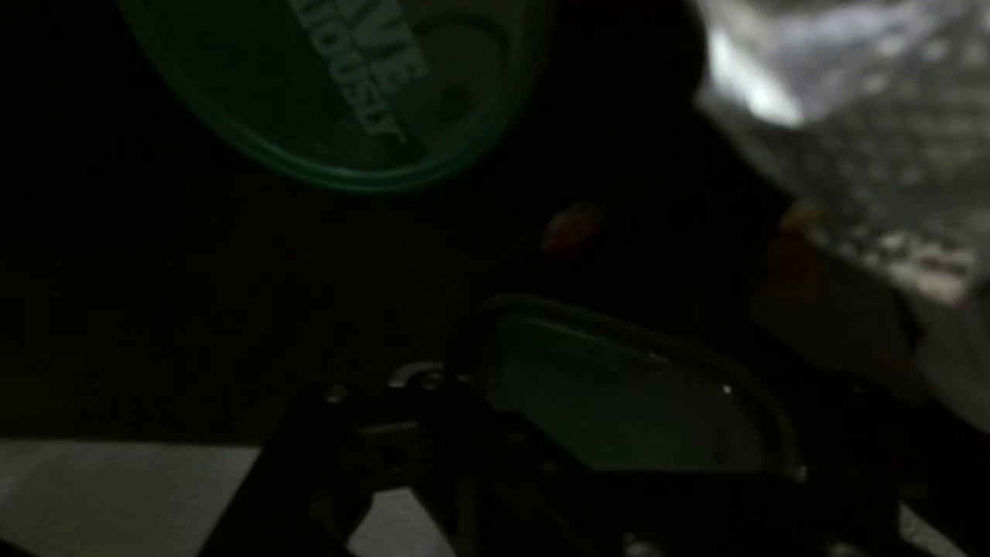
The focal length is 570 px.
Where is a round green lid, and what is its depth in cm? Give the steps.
Pixel: (363, 101)
Edge pixels: (178, 96), (528, 96)
Size in pixels = 528 - 178 = 350 px
Physical size ≈ 7.7 cm
Distance from the camera = focal length * physical size / size in pixels = 570 * 7.7 / 350 = 12.5 cm
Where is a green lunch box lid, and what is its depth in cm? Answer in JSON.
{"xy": [619, 398], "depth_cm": 15.1}
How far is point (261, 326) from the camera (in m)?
0.18
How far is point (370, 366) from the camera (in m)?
0.18
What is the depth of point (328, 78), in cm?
12.2
